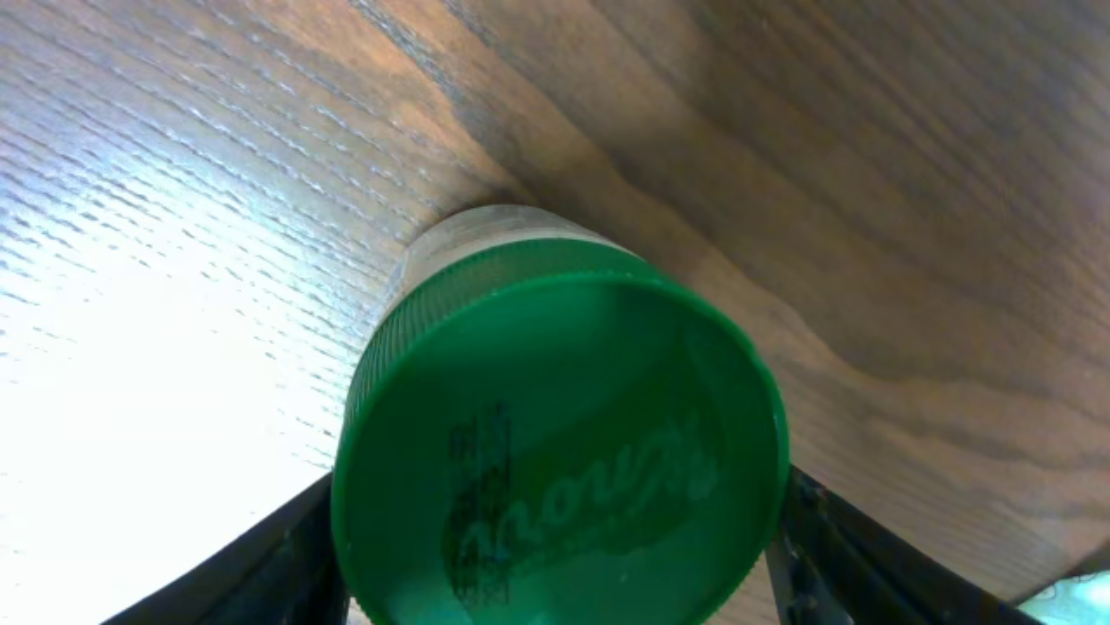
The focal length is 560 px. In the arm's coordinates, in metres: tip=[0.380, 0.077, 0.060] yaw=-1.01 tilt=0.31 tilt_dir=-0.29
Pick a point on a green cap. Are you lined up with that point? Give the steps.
Green cap: at (564, 459)
Spot straight below the gripper: (548, 516)
Offset right in the picture ≈ -0.001 m
Offset up in the picture ≈ 0.016 m
Picture right, in the arm's axes = (cos(yaw), sin(yaw)) = (cos(-1.01), sin(-1.01)) = (0.532, -0.847)
Picture up, in the arm's axes = (-sin(yaw), cos(yaw)) = (0.847, 0.532)
Move = offset right * picture right + offset up * picture up = -0.001 * (0.532, -0.847) + 0.016 * (0.847, 0.532) = (0.013, 0.009) m
New position = tip + move = (0.380, 0.077) + (0.013, 0.009) = (0.393, 0.086) m
Length of the move = sqrt(0.013^2 + 0.009^2) = 0.016 m
Lined up (within 0.02 m)? 0.016 < 0.02, so yes
